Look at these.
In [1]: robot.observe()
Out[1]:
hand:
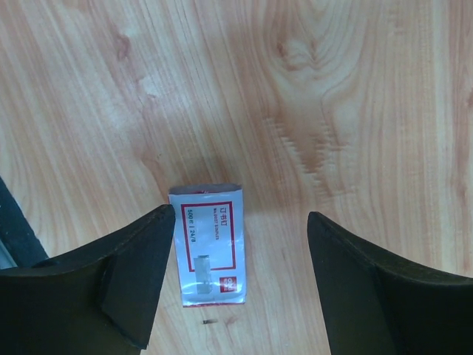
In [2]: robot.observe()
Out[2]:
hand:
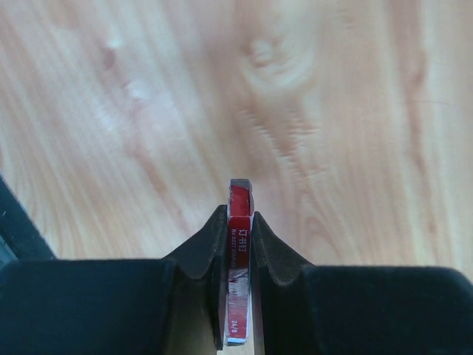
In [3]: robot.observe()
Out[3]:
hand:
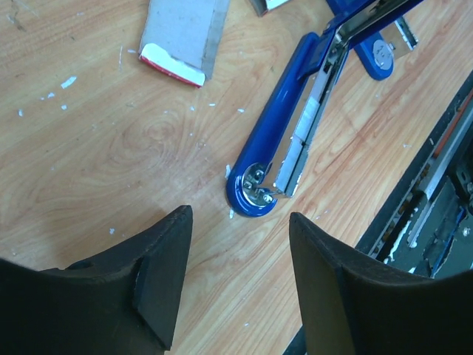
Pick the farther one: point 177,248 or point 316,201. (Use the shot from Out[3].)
Point 316,201.
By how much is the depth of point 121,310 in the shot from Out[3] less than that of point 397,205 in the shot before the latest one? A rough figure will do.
14 centimeters.
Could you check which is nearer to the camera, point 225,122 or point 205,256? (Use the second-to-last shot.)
Point 205,256.
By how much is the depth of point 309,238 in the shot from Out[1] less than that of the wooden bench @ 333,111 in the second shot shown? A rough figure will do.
4 centimeters.
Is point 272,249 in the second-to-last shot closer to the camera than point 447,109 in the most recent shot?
Yes.
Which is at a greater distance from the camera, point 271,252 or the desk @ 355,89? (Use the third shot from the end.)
Point 271,252.
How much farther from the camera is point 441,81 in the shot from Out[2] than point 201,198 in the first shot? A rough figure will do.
3 centimeters.
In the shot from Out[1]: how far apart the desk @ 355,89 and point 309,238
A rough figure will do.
Roughly 8 centimeters.
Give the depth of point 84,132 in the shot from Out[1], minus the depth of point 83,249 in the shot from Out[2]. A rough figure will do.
-4 centimeters.
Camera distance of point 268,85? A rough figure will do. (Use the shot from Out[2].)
Roughly 17 centimeters.
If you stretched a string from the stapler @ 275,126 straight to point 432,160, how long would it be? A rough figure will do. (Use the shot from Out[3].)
Roughly 26 centimeters.
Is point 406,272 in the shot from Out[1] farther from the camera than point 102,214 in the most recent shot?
No.
